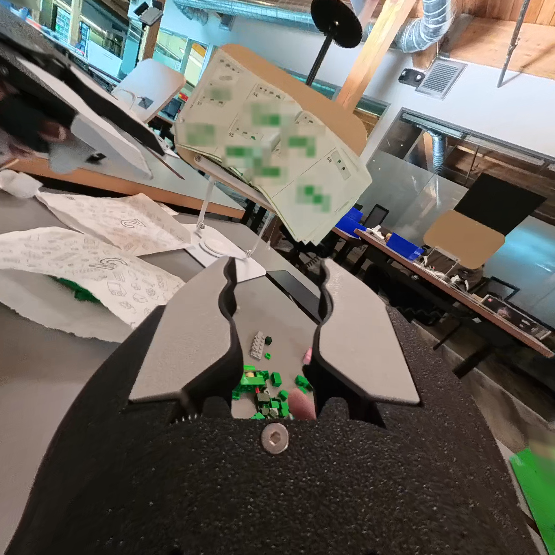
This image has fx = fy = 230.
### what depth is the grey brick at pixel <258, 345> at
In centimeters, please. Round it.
~35 cm

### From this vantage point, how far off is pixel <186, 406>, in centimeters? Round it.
~6 cm

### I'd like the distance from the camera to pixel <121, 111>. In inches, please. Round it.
~9 in

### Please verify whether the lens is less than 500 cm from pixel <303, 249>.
Yep

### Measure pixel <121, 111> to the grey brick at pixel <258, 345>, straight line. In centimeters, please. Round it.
~31 cm

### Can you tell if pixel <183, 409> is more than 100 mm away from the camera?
Nope

